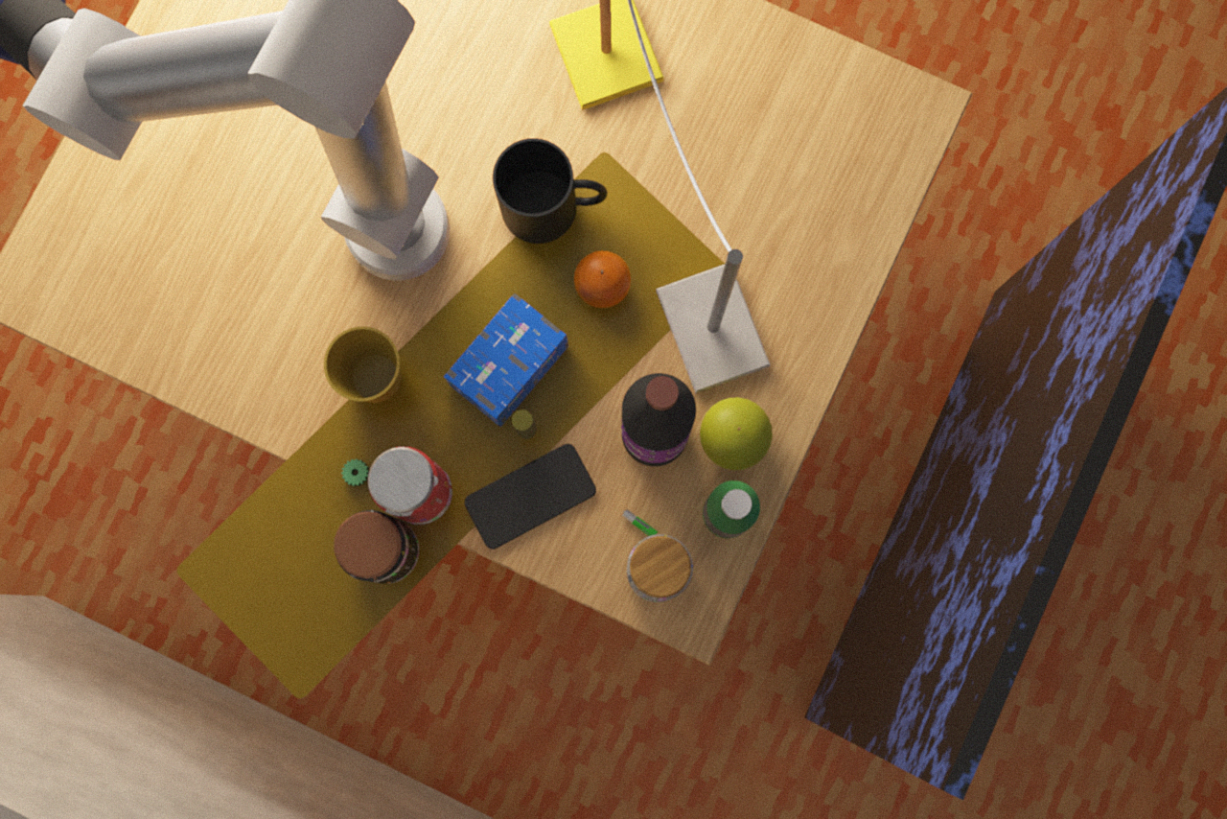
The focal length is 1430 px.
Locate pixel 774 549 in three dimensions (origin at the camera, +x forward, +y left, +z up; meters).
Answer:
(2.291, -0.257, -0.223)

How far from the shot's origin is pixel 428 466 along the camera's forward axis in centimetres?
147.9

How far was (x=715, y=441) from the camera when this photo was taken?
5.150 ft

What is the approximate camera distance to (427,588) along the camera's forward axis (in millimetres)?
2285

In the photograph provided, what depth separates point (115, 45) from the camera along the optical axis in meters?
1.225

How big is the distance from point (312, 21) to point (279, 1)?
2.350ft

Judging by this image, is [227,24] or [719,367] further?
[719,367]

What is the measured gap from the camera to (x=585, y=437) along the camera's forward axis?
163.7 centimetres

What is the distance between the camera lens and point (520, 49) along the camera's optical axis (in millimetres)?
1706

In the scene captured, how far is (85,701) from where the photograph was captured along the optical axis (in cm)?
170.9

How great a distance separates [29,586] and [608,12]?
137.3cm

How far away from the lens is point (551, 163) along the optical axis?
1.637 meters

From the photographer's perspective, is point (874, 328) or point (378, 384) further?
point (874, 328)

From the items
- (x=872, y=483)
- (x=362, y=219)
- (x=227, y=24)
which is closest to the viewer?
(x=227, y=24)

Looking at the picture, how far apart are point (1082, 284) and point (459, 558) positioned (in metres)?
1.071

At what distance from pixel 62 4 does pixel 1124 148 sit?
1.724 meters

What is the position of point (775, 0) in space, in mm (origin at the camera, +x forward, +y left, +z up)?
(2427, -275, 693)
